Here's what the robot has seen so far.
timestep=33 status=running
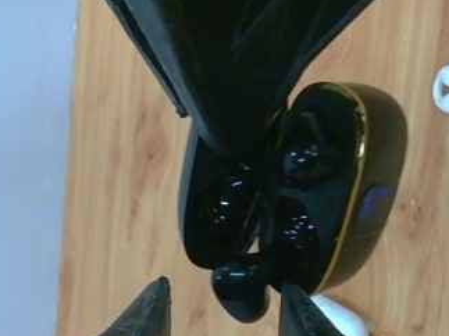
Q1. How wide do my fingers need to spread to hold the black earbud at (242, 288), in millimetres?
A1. Around 15 mm

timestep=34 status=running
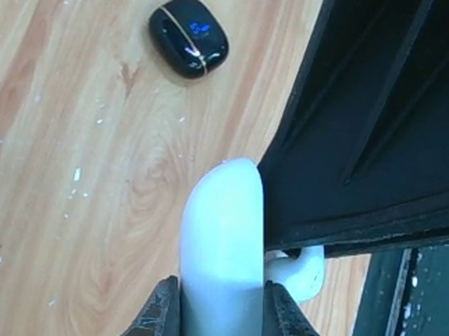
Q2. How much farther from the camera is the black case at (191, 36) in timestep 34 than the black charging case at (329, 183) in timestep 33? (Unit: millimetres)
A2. 255 mm

